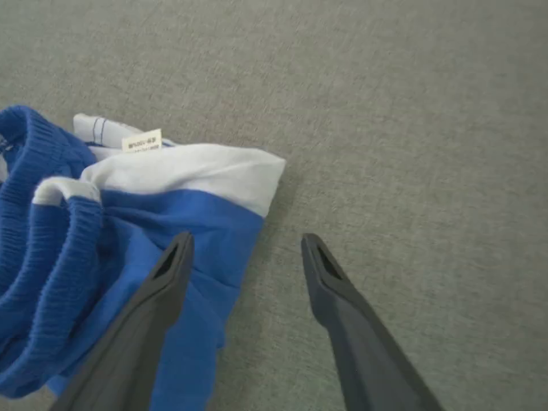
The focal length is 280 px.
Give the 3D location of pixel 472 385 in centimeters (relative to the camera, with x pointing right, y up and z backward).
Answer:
(9.7, -8.8, -14.1)

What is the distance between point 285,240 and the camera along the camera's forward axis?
0.160 metres

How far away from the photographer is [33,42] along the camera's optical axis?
0.218 metres

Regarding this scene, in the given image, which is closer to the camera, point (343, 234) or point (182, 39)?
point (343, 234)

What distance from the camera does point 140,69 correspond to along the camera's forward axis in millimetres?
200

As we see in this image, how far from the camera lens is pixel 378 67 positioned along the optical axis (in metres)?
0.193

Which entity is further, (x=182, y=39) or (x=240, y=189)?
(x=182, y=39)

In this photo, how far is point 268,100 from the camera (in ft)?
0.612

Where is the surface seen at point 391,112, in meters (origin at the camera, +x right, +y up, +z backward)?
(0.073, 0.058, -0.181)

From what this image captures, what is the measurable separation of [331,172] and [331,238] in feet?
0.130

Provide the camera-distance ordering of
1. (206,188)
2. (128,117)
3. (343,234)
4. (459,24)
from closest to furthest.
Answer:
(206,188) < (343,234) < (128,117) < (459,24)

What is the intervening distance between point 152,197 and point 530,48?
0.872ft

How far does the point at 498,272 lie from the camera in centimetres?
15.3

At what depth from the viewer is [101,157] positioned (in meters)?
0.153

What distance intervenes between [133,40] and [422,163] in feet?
0.746

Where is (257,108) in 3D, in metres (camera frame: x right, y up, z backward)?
(-0.011, 0.064, -0.185)

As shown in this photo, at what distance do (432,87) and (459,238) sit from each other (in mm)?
98

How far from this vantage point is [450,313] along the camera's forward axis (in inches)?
5.86

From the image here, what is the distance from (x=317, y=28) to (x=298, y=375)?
0.227m

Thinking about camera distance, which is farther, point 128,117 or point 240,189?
point 128,117

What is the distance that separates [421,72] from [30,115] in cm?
23.3

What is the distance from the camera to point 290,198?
166 mm

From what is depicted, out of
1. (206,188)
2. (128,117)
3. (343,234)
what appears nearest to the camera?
(206,188)
